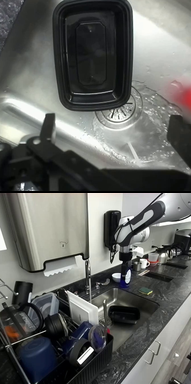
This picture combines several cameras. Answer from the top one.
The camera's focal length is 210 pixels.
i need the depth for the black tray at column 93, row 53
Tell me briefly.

0.455 m from the camera.

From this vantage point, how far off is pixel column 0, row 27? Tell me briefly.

The camera is 0.291 m from pixel column 0, row 27.

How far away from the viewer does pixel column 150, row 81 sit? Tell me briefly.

Depth: 0.493 m.

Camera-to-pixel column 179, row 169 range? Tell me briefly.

0.567 m from the camera.

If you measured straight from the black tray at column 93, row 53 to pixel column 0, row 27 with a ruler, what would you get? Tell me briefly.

Around 0.211 m, point to point.

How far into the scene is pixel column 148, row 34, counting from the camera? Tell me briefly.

Close to 0.456 m.

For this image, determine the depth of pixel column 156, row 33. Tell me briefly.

Pixel column 156, row 33 sits about 0.456 m away.

